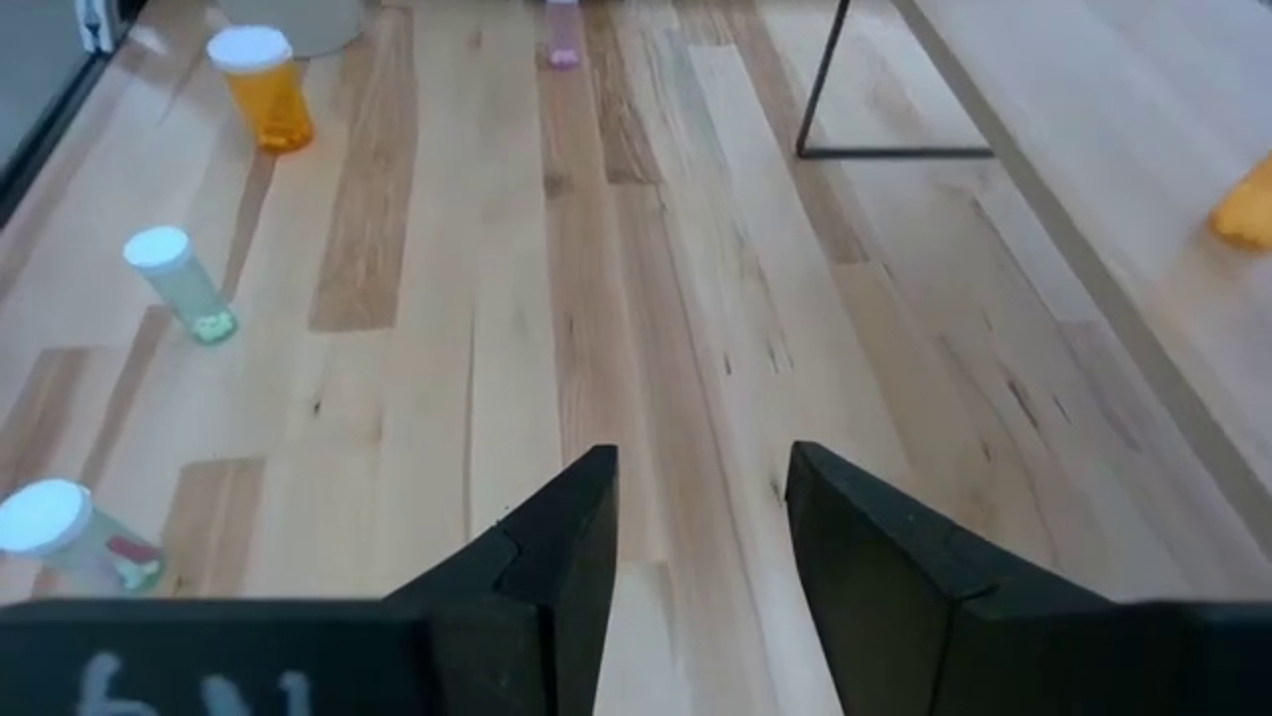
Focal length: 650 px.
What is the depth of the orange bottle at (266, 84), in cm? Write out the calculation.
True size ≈ 4.3 cm
Endpoints: (235, 102), (296, 69)
Size in pixels = sqrt((296 - 235)^2 + (102 - 69)^2) = 69 px
Distance from the camera = focal length * true size / size in pixels = 650 * 4.3 / 69 = 40.5 cm
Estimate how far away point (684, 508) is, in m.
0.305
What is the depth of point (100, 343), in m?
0.336
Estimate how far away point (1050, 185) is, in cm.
23.4
